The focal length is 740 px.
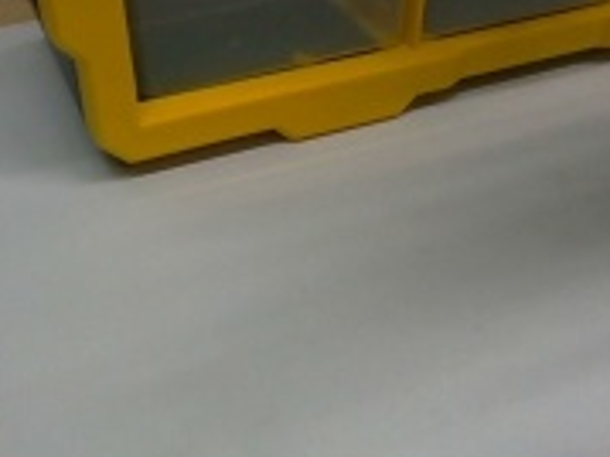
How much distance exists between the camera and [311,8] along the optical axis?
28.5 centimetres

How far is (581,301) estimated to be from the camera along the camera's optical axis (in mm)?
238

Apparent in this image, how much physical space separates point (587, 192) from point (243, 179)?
129 millimetres

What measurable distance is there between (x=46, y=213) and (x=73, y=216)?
0.011m

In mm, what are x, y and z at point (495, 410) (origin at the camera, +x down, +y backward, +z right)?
(50, -204, 52)

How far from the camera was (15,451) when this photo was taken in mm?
189

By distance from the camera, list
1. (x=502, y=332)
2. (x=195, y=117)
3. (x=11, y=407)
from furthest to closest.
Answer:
(x=195, y=117)
(x=502, y=332)
(x=11, y=407)

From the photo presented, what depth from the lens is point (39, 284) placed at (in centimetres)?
23.8

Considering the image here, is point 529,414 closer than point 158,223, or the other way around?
point 529,414

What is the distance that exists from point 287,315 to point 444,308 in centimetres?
4.9

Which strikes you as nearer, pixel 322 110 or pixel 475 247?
pixel 475 247

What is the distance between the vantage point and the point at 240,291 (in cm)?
23.8

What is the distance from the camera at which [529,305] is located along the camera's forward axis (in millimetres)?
235

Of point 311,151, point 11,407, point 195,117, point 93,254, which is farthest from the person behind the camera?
point 311,151

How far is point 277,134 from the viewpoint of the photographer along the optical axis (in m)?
0.310

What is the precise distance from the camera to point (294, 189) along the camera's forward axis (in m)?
0.281

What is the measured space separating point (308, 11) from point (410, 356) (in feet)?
0.462

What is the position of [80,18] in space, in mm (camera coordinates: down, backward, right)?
(-67, -237, -73)

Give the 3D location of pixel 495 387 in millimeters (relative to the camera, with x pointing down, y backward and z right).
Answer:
(45, -210, 53)

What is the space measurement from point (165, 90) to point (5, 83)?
0.111 m

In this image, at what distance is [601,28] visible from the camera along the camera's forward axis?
13.78 inches

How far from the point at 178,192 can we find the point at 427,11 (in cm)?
12.7

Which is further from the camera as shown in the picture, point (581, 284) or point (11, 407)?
point (581, 284)
